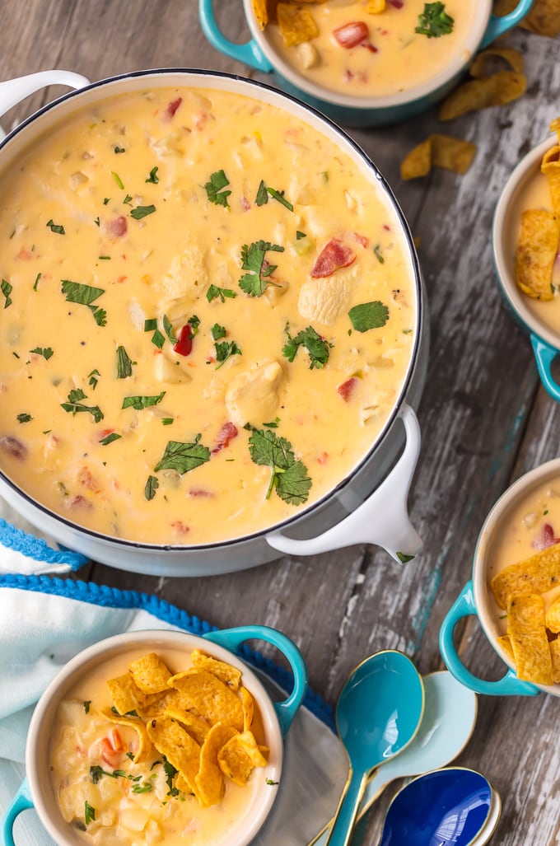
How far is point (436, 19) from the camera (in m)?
1.162
